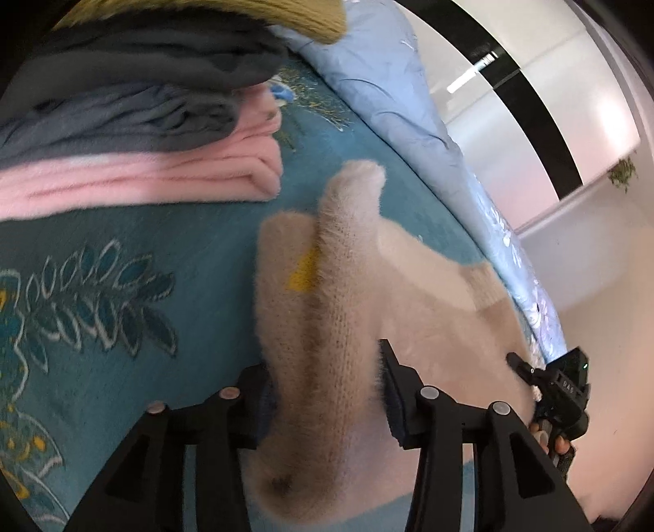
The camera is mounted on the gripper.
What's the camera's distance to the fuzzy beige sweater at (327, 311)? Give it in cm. Roughly 10.4 centimetres from the viewpoint.
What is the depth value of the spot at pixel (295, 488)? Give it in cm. Depth: 7.6 centimetres.
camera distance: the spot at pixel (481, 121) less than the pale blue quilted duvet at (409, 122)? No.
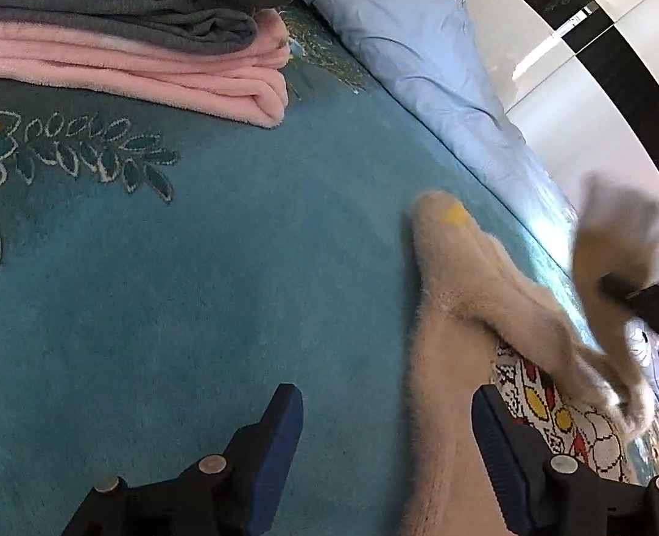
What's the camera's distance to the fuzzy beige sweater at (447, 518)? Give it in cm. Roughly 12.4 centimetres from the viewpoint.
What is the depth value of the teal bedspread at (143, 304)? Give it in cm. Depth: 13.2 centimetres.
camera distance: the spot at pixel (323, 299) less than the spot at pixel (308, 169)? Yes.
